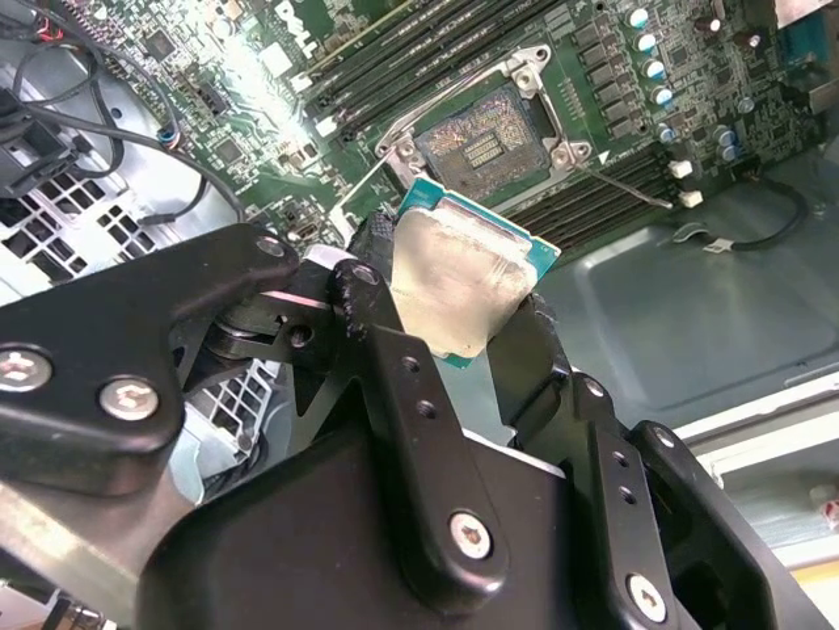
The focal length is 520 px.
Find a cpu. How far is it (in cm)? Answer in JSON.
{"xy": [459, 281], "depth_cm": 14.4}
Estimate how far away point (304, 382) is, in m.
0.113
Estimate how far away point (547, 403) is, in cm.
12.0
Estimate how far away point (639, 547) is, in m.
0.075
